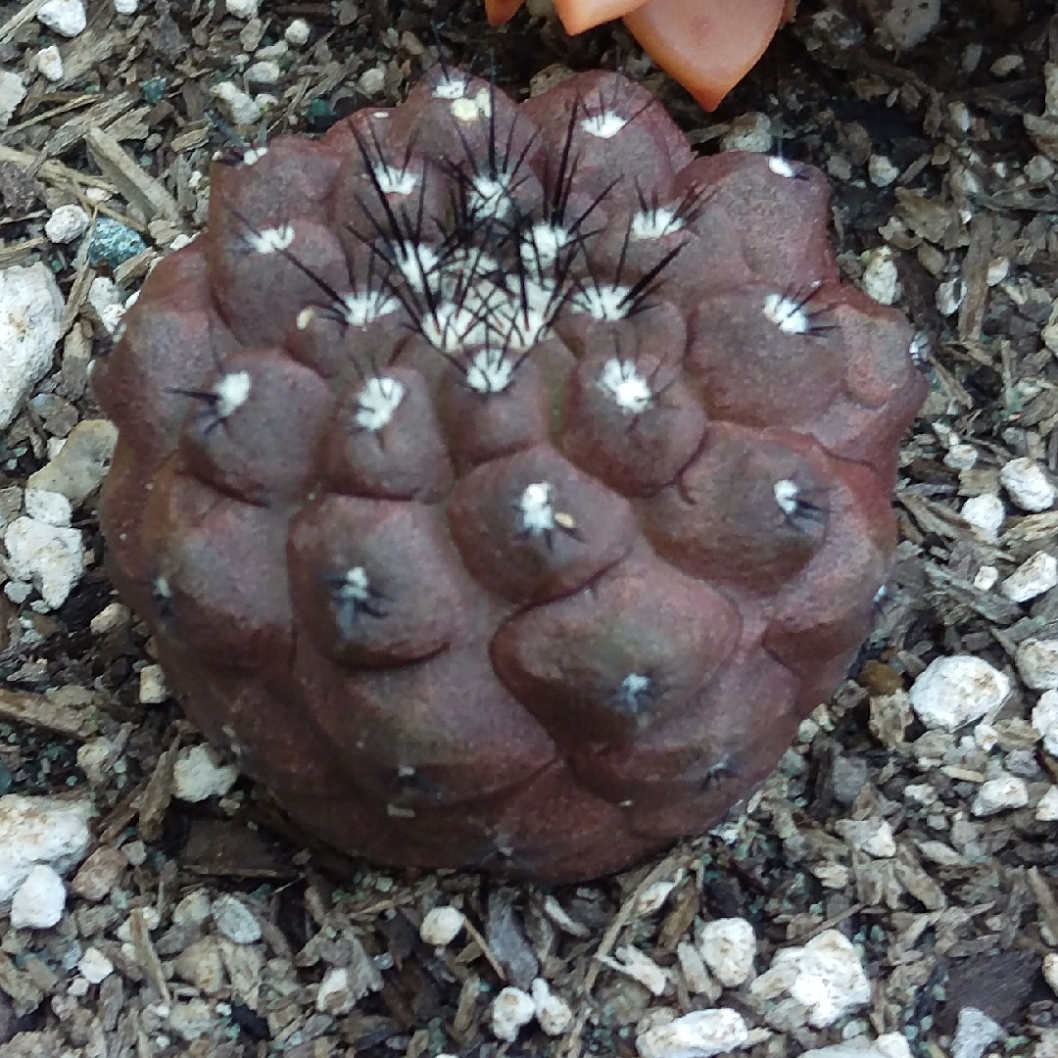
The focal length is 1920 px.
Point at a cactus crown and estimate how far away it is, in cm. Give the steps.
Pixel: (503, 470)
Edge pixels: (167, 660), (851, 292)
Span in the image = sqrt((851 - 167)^2 + (660 - 292)^2) = 777 px
Physical span: about 4.9 cm
Distance from the camera = focal length * physical span / span in the image = 1920 * 4.9 / 777 = 12.1 cm
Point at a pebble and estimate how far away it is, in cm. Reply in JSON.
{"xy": [818, 979], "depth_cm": 13.9}
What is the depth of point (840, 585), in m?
0.122
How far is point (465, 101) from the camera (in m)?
0.132
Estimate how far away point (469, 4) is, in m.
0.171
